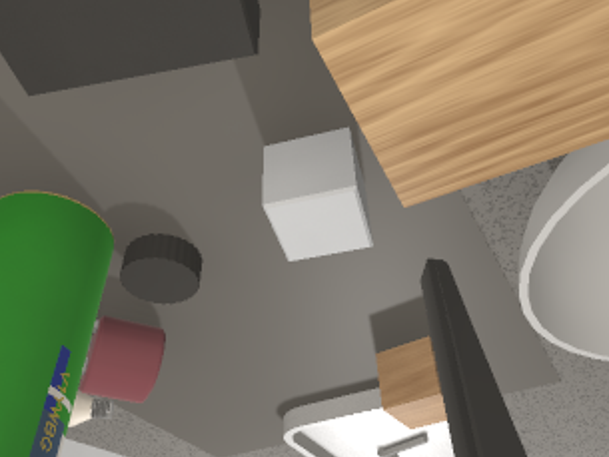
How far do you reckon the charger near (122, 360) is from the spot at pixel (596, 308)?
I get 21.7 cm.
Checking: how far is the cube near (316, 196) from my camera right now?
I'd say 18.7 cm.
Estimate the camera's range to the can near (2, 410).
It's 16.7 cm away.
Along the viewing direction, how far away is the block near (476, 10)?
Roughly 11.2 cm from the viewpoint.
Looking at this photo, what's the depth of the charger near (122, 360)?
I'd estimate 27.5 cm.
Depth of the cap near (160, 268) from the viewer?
About 24.4 cm.
